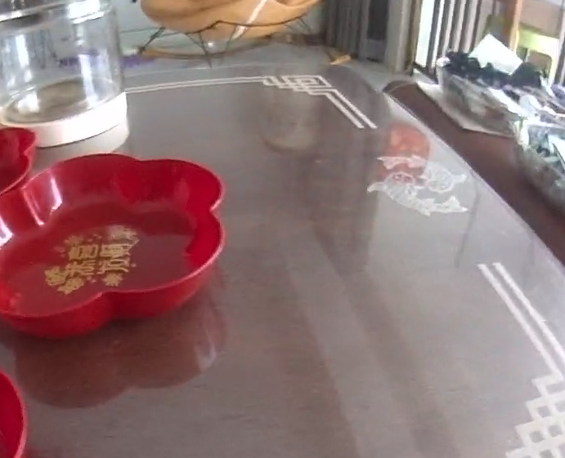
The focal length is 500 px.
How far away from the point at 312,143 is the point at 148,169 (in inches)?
7.39

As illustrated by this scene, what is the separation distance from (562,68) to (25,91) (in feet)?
8.936

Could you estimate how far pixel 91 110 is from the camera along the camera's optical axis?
49.2 centimetres

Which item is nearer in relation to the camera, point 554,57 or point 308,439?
point 308,439

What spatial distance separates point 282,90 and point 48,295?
42.3cm

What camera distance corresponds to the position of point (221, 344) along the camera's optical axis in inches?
10.86

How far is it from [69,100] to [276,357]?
374 millimetres

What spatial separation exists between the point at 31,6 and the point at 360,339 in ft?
1.343

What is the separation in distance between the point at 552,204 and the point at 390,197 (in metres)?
0.293

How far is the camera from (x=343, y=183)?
0.436 m

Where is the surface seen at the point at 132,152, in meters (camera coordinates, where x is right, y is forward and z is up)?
(-0.140, 0.469, 0.078)

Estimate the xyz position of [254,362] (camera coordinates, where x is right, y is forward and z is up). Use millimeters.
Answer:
(-15, 266, -72)

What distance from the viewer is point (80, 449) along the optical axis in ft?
0.692

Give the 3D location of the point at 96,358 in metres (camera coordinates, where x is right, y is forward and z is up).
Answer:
(-0.103, 0.259, -0.070)

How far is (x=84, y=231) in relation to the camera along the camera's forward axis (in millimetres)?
346

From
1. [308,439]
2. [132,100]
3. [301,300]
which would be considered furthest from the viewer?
[132,100]

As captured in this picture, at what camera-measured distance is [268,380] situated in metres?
0.257

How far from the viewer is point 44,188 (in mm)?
351

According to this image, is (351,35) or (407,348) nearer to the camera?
(407,348)

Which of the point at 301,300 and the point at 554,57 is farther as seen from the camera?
the point at 554,57

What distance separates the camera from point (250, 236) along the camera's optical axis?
362 millimetres

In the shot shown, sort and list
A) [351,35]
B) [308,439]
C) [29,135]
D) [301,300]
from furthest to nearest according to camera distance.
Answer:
[351,35] > [29,135] > [301,300] > [308,439]

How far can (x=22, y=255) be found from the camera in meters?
0.321
